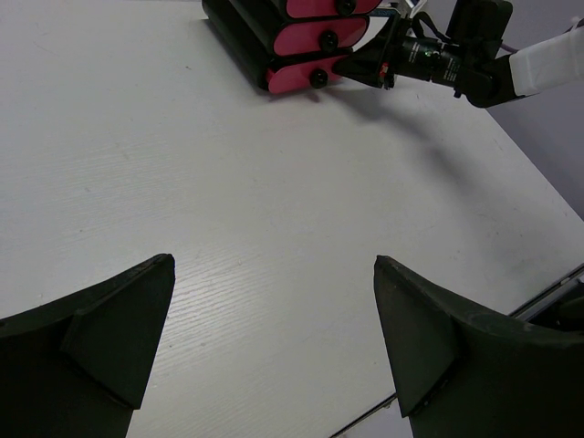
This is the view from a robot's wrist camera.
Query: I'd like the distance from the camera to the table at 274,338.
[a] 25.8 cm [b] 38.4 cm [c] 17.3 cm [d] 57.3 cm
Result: b
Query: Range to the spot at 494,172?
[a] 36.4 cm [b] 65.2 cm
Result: b
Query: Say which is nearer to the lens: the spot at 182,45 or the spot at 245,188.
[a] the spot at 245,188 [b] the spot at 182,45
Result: a
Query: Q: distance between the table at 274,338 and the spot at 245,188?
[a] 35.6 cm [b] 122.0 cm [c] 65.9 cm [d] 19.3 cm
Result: d
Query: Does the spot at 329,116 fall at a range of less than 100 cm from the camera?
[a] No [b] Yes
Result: b
